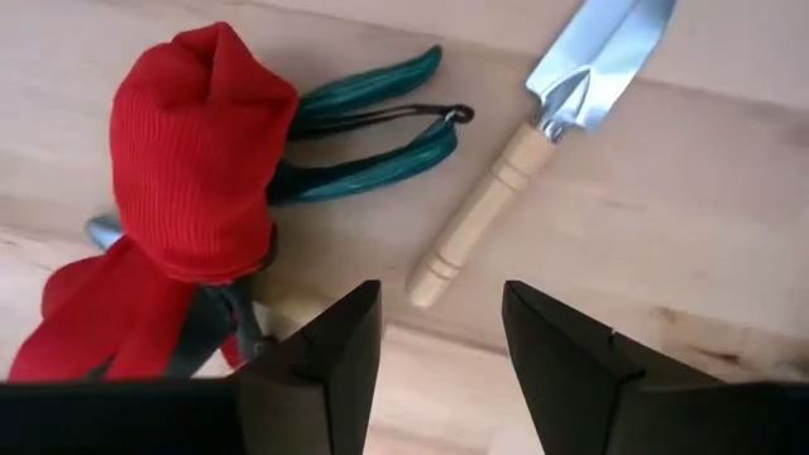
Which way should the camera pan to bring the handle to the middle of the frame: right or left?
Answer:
Right
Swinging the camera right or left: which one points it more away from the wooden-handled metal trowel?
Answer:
Left
